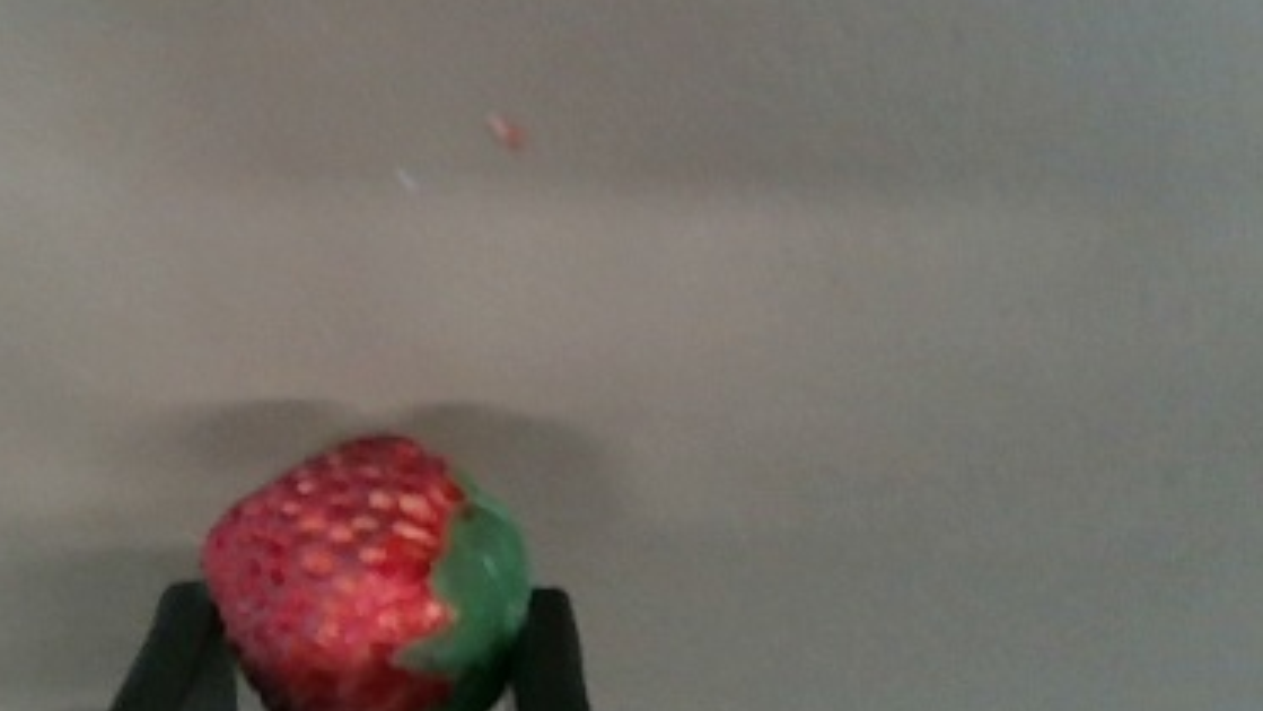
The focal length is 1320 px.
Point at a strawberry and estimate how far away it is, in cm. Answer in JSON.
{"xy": [367, 580], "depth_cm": 13.6}
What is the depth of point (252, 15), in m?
0.149
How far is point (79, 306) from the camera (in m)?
0.159
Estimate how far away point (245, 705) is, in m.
0.175
